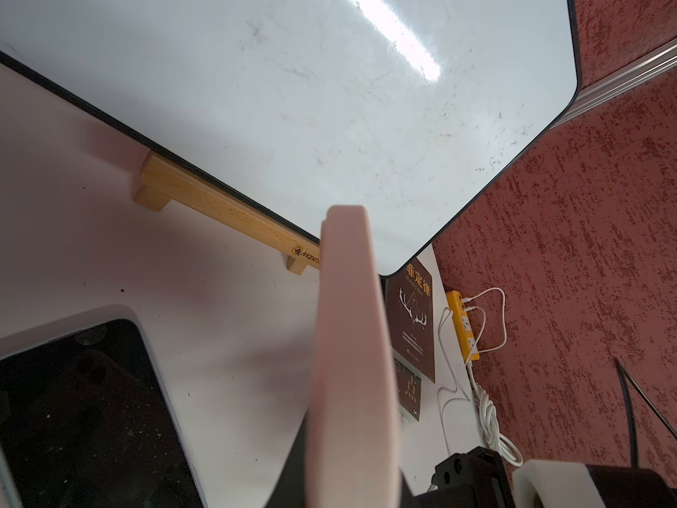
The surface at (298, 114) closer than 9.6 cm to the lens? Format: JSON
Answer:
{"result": false}
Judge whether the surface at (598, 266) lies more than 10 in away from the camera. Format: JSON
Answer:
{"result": true}
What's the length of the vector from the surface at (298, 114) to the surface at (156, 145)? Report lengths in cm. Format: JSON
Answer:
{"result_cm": 10.5}
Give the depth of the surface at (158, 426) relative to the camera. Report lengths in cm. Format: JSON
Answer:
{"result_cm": 19.3}
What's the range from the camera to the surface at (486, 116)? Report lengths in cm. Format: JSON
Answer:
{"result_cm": 28.4}
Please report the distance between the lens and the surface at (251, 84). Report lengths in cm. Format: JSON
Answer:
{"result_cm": 19.9}
